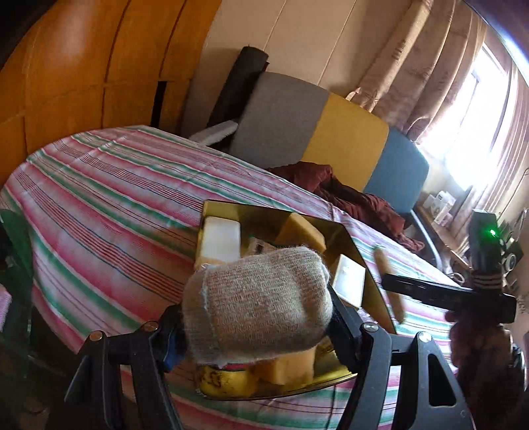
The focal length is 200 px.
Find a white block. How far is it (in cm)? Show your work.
Location: (220, 238)
Edges: (200, 243), (240, 243)
Size in the image = 240 - 200 = 40 px
Real size ~ 6.1 cm
Depth = focal length * real size / size in the image = 200 * 6.1 / 40 = 30.5 cm
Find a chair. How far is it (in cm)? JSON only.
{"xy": [344, 132], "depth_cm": 88.8}
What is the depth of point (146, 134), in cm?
53.9
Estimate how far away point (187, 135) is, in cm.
131.2
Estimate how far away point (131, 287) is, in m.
0.214
